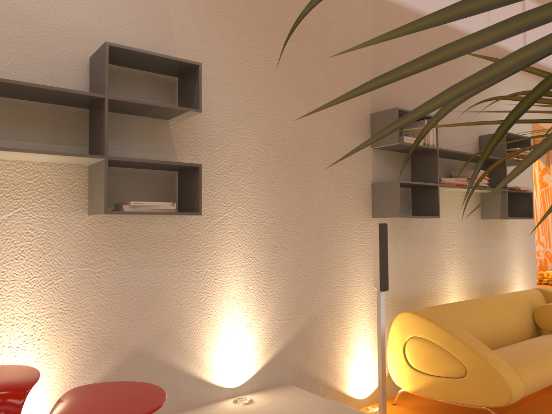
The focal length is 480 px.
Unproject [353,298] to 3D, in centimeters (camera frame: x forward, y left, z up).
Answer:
(343, -55, -65)

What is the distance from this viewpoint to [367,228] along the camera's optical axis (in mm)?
3541

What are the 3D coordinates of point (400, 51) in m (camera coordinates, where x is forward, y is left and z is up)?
(3.86, -1.00, 1.26)

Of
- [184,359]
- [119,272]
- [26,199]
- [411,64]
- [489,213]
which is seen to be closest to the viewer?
[411,64]

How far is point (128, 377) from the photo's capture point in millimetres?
2430

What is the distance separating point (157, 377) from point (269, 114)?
5.51ft

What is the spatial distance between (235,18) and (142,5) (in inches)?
23.3

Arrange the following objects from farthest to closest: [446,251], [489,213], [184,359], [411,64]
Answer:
[489,213]
[446,251]
[184,359]
[411,64]

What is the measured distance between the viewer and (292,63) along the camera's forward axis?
3.17 m

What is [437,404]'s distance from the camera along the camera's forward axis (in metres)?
3.47

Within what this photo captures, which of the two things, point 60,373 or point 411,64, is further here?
point 60,373

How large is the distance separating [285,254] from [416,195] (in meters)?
1.36

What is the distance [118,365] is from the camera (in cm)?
240

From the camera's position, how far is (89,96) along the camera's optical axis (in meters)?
2.14

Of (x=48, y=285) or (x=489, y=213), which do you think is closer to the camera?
(x=48, y=285)

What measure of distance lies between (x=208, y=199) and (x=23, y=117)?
3.34 feet

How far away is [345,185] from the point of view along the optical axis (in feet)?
11.2

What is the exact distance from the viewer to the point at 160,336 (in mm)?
2545

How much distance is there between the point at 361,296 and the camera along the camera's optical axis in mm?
3475

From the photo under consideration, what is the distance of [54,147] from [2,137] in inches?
8.5

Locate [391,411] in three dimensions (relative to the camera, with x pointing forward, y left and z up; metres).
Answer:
(3.36, -0.81, -1.43)

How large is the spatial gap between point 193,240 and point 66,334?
0.79m

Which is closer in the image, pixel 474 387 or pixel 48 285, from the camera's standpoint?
pixel 48 285
